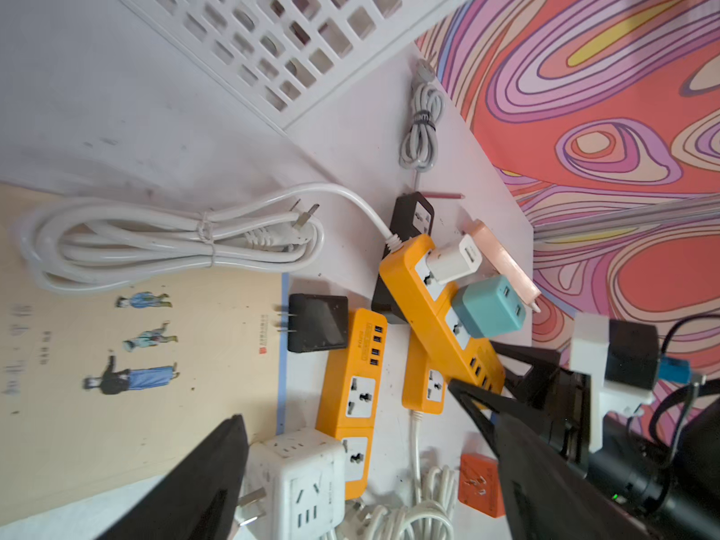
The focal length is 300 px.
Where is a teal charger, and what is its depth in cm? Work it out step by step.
Location: (488, 304)
Edge pixels: (480, 281), (497, 335)
Span in the image = √((497 − 480)² + (335 − 281)²) = 57 px
True span ≈ 4.6 cm
Depth = focal length × true span / span in the image = 300 × 4.6 / 57 = 24.2 cm
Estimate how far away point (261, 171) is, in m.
0.270
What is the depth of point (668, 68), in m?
0.481
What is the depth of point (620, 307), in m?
0.706
